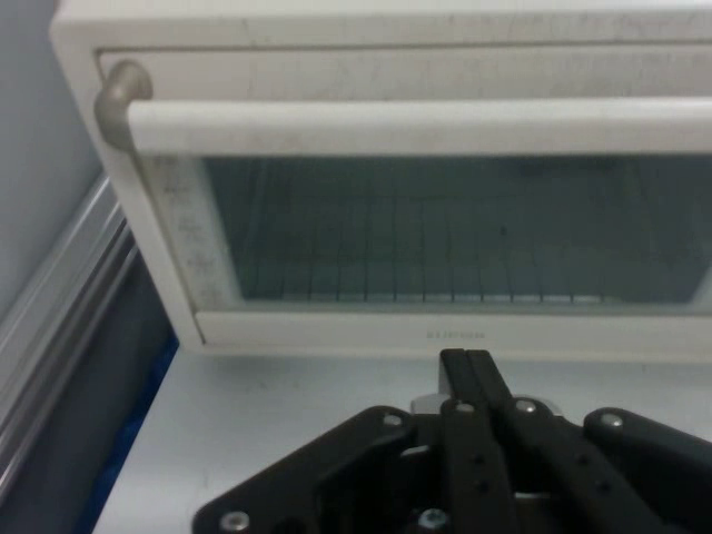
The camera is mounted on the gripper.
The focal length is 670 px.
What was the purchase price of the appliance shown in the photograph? The photograph cannot indicate that.
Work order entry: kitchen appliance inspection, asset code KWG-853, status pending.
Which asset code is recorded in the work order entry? The recorded asset code is KWG-853.
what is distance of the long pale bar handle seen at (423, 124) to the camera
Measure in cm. 30.7
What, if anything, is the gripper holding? The gripper does not appear to be holding anything.
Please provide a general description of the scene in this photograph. A pale countertop appliance resembling a toaster oven stands on a white surface, with its front facing the camera. A black mechanical gripper fitted with visible screws extends into view from the bottom of the image. A grey area with metallic-looking rails is visible on the left.
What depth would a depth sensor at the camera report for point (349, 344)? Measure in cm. 49.7
